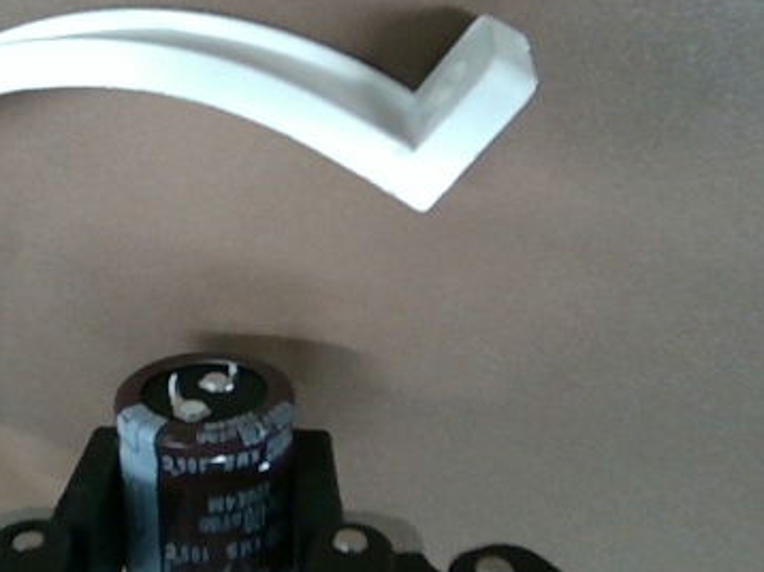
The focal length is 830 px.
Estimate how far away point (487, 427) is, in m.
0.163
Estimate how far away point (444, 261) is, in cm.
15.1
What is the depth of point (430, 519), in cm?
17.3
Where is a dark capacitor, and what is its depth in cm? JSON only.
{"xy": [210, 481], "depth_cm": 12.5}
